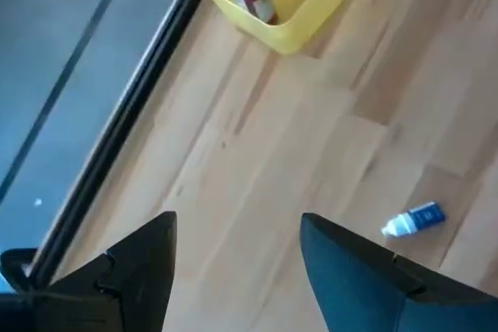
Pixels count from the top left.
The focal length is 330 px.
Lining up the fingers on the red-capped bottle means moving them 4 centimetres right and 10 centimetres up.
Relative to the end effector, the yellow tray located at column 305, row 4 falls on the right.
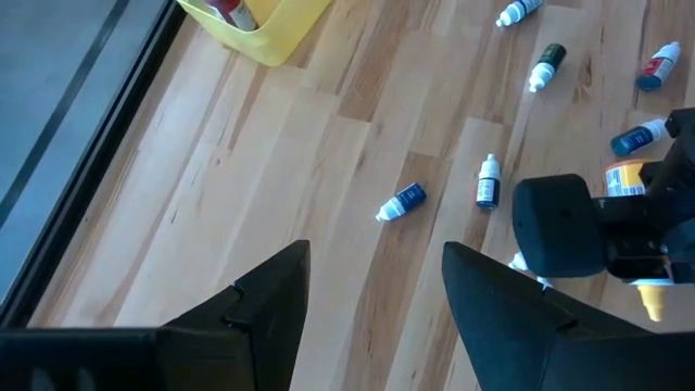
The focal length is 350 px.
Lining up the fingers on the yellow tray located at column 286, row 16 means moving them 8 centimetres left and 11 centimetres up.
Relative to the end effector, the red bottle falls on the left.
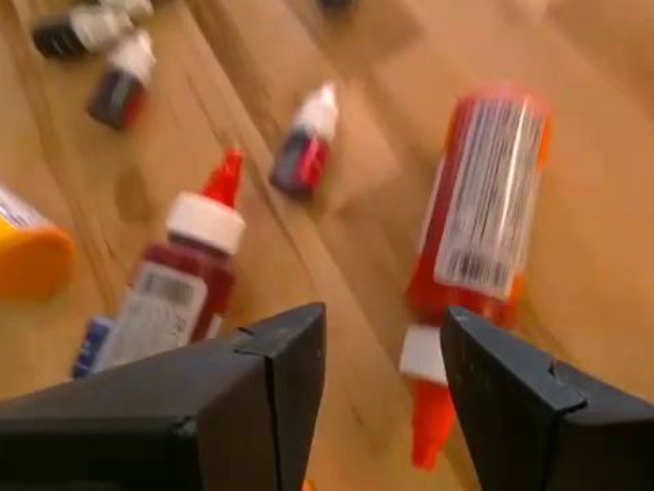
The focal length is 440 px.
Lining up the fingers on the tiny vial located at column 301, row 158 means moving them 3 centimetres left and 3 centimetres up.
Relative to the end effector, the red bottle located at column 173, row 311 falls on the left.
